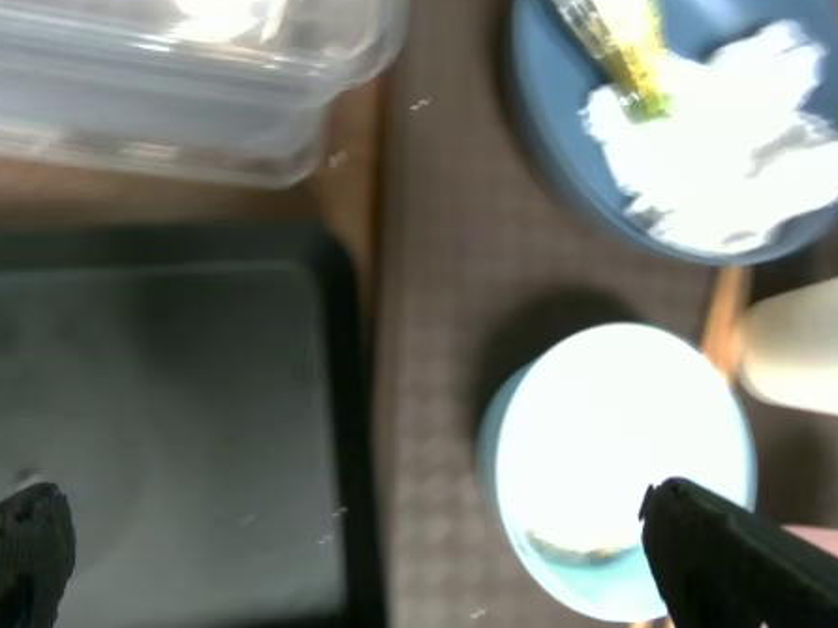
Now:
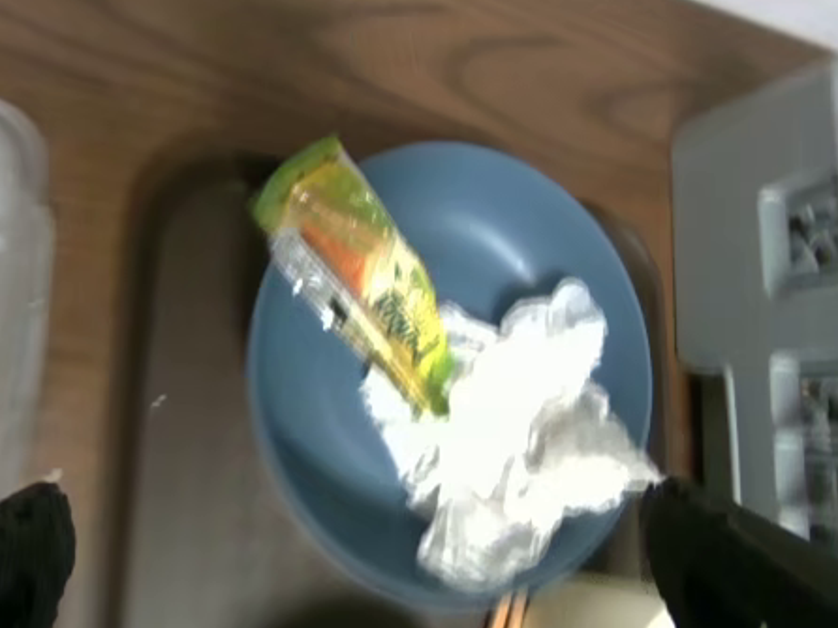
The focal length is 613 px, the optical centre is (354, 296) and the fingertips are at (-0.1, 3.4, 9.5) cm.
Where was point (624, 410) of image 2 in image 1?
out of view
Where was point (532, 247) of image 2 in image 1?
out of view
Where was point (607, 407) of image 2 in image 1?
[824, 130]
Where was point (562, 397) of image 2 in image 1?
[774, 123]
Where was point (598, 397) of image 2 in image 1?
[810, 127]
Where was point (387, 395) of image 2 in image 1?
[610, 107]
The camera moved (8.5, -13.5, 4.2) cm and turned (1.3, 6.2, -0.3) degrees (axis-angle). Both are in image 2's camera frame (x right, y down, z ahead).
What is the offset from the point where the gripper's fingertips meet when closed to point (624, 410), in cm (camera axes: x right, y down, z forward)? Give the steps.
In image 1: out of view, so can't triangulate
Depth by eye ≈ 30.0 cm
Right of the camera = (x − centre x) × depth / focal length = (624 − 354) × 30.0 / 613 = 13.2 cm
Down from the camera = (y − centre y) × depth / focal length = (410 − 296) × 30.0 / 613 = 5.6 cm
Offset = (right, down, depth) − fingertips = (13.2, 5.6, 30.0) − (-0.1, 3.4, 9.5) = (13.3, 2.2, 20.5) cm
Would the fingertips close on that exact spot? no
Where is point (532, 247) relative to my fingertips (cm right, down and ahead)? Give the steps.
In image 1: out of view, so can't triangulate
Depth by eye ≈ 31.8 cm
Right of the camera = (x − centre x) × depth / focal length = (532 − 354) × 31.8 / 613 = 9.2 cm
Down from the camera = (y − centre y) × depth / focal length = (247 − 296) × 31.8 / 613 = -2.5 cm
Offset = (right, down, depth) − fingertips = (9.2, -2.5, 31.8) − (-0.1, 3.4, 9.5) = (9.3, -5.9, 22.3) cm
Would the fingertips close on that exact spot? no
